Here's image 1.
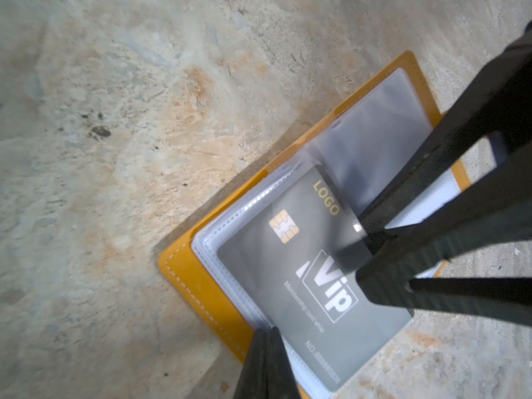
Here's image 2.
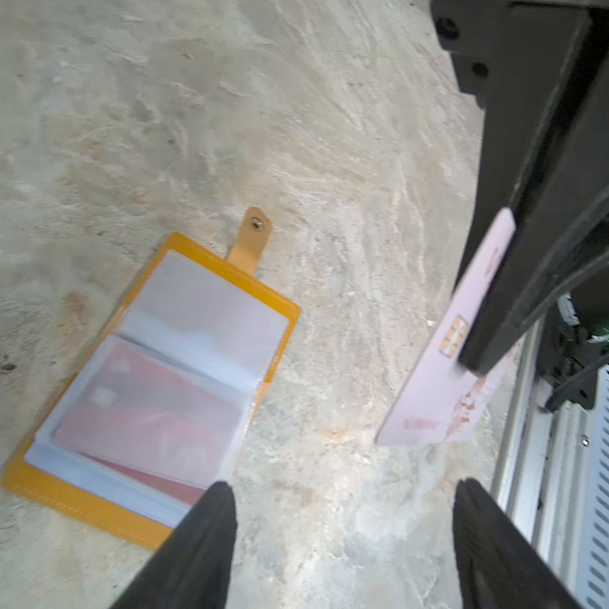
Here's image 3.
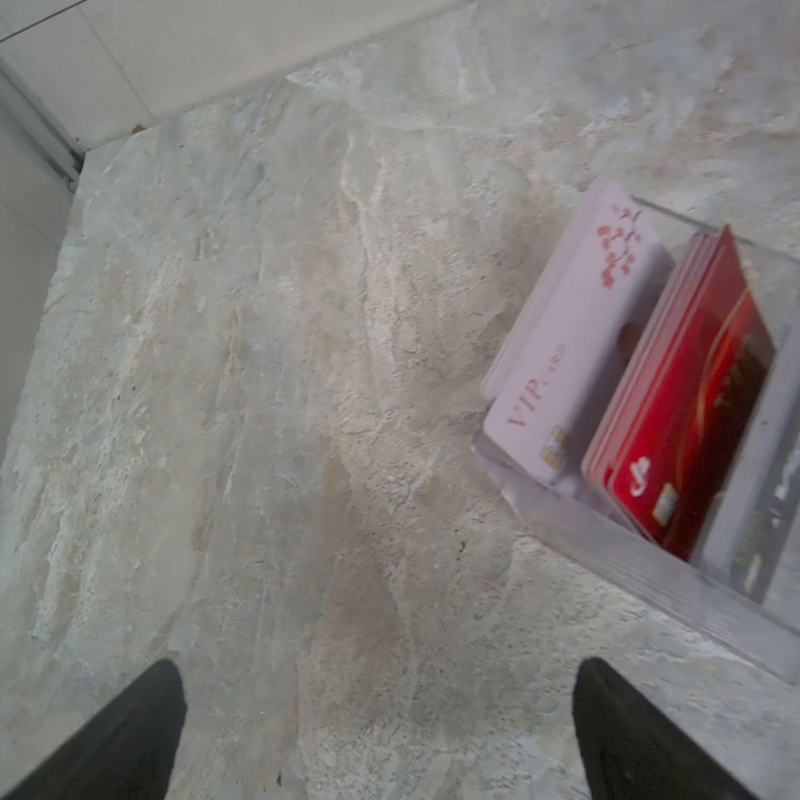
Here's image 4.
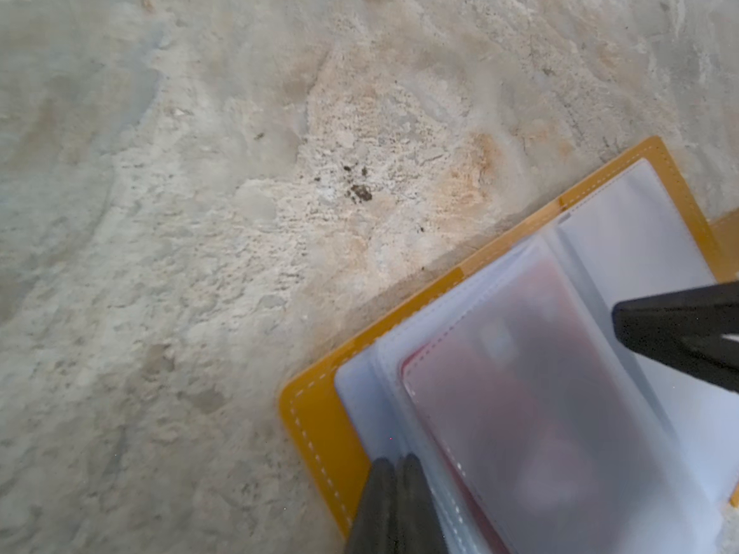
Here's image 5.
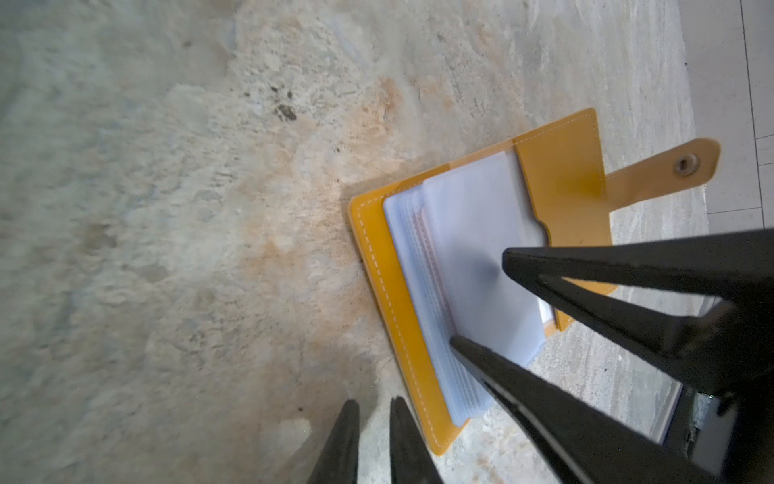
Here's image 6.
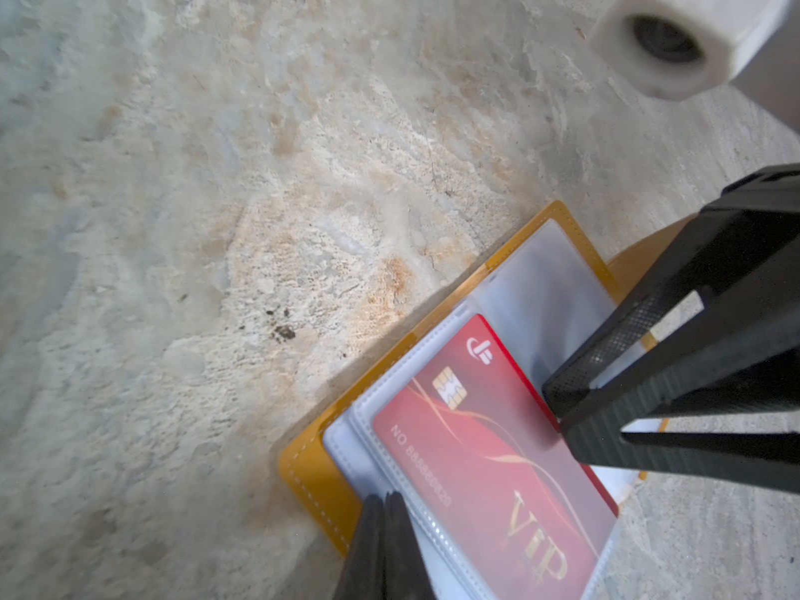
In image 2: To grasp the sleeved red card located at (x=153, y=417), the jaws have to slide left.
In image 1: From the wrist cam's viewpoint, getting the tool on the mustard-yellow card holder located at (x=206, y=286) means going up.
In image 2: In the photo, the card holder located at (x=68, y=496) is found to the left of the gripper.
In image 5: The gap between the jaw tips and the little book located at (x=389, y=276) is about 4.5 cm.
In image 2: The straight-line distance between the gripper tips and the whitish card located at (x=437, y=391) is 3.3 cm.
